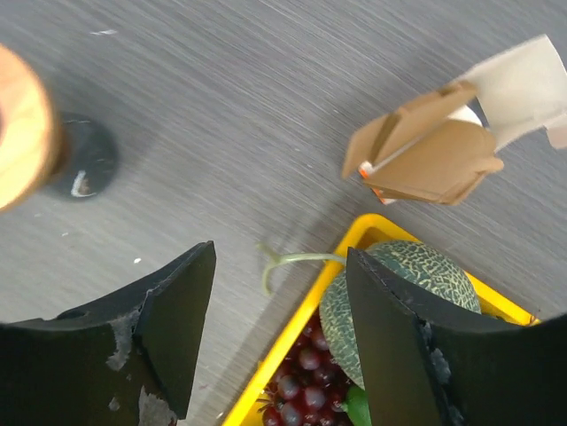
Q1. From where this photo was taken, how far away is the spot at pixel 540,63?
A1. approximately 247 millimetres

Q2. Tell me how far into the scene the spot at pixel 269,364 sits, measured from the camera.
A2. approximately 303 millimetres

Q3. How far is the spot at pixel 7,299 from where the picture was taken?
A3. approximately 357 millimetres

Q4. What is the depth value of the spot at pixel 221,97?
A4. approximately 362 millimetres

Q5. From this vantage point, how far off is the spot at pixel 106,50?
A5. approximately 358 millimetres

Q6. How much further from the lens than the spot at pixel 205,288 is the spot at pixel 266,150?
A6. approximately 227 millimetres

